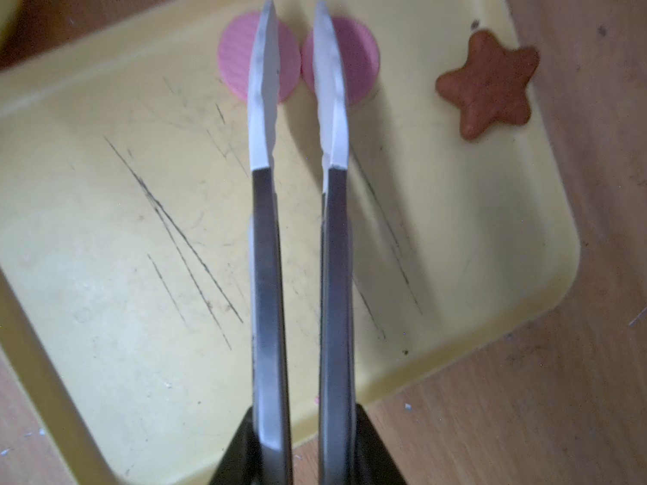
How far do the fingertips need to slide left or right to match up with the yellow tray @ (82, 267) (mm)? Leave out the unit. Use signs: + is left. 116
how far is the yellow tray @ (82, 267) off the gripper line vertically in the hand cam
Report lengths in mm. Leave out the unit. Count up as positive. 14
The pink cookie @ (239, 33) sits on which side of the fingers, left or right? left
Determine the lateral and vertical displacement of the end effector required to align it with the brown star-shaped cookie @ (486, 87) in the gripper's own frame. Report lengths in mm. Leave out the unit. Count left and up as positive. [-100, 94]
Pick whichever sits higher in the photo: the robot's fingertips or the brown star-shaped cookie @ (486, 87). the brown star-shaped cookie @ (486, 87)
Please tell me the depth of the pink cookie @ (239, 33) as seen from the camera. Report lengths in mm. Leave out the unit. 149
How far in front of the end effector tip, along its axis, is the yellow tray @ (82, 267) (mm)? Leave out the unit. 71
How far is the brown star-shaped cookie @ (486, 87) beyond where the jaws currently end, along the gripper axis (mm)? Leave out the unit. 115
